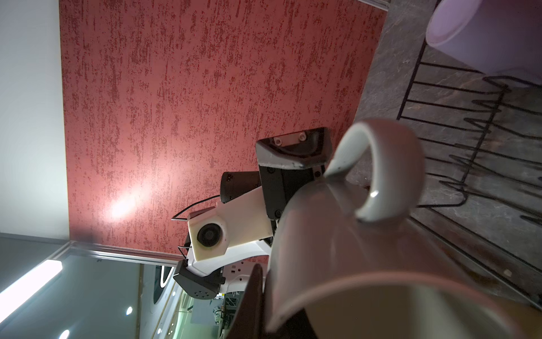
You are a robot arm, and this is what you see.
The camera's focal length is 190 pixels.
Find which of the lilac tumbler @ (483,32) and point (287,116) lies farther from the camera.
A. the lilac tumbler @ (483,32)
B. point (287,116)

B.

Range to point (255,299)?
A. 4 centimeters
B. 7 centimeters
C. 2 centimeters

B.

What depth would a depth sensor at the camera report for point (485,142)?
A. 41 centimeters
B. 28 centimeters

B.

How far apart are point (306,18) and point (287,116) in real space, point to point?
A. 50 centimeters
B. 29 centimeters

B.

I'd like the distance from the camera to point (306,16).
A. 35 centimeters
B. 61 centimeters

B.

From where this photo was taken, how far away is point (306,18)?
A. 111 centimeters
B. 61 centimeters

B.

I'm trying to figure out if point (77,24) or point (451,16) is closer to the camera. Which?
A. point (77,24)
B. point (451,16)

B.

